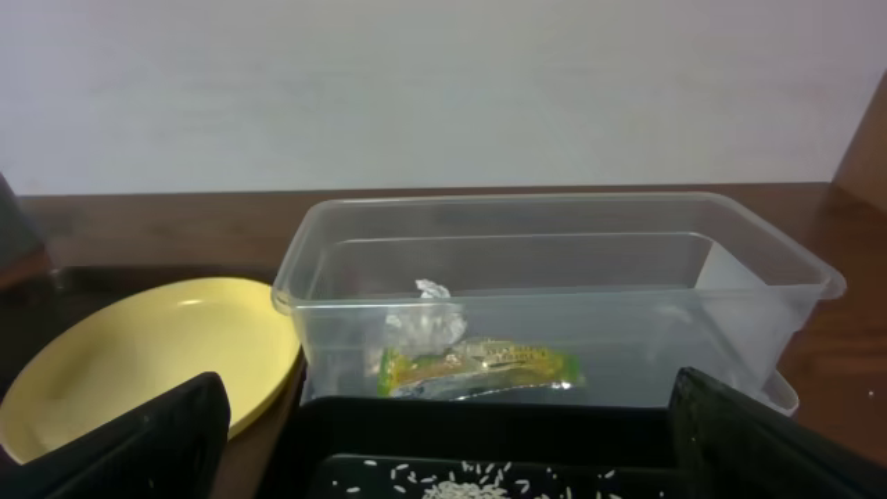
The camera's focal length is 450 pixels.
[INFO] jaw tips to the yellow plate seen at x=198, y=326 forward along the gripper's axis (inches): 9
[INFO] the yellow plate left/right of gripper: left
